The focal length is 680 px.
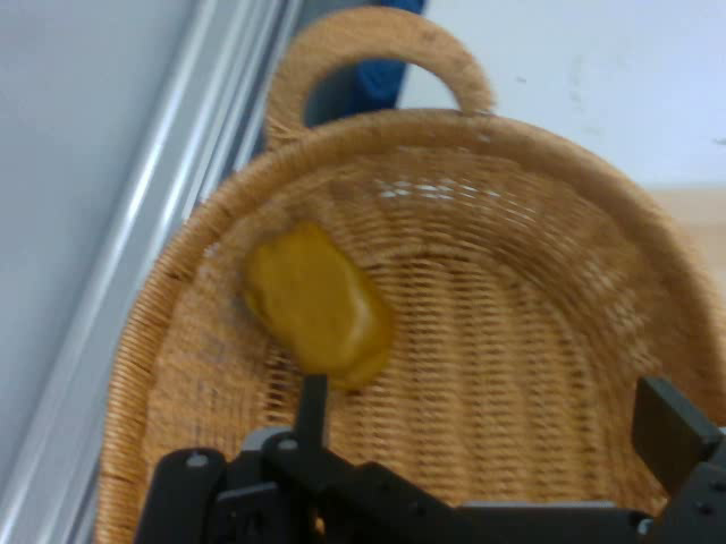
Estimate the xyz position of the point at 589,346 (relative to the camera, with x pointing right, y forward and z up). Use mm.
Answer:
(111, 341, -37)

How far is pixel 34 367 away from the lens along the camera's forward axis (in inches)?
17.79

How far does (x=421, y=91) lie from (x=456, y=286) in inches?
5.60

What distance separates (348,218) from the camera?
0.371 m

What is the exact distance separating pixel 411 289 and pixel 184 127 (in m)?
0.253

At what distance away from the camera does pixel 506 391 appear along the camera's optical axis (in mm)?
343

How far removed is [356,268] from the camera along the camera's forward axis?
331 mm

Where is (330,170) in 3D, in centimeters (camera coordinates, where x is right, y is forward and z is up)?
(-1.7, 34.8, 5.1)

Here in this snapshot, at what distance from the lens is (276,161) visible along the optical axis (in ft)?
1.099

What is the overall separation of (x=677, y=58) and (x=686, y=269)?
17.5 centimetres

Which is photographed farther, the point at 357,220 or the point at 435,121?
the point at 357,220

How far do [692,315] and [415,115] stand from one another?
14.8cm

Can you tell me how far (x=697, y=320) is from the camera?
0.280m

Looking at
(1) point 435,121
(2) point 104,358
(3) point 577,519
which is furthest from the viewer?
(2) point 104,358

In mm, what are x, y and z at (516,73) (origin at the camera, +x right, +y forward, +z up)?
(93, 418, 120)

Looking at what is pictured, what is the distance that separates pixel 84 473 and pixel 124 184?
0.210 m

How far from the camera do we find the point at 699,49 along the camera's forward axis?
394 mm

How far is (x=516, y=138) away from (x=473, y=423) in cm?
14.0

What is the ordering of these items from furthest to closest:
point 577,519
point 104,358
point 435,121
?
point 104,358 → point 435,121 → point 577,519

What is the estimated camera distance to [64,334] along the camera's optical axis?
476 mm

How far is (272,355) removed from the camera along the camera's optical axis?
14.53 inches

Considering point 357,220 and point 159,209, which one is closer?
point 357,220
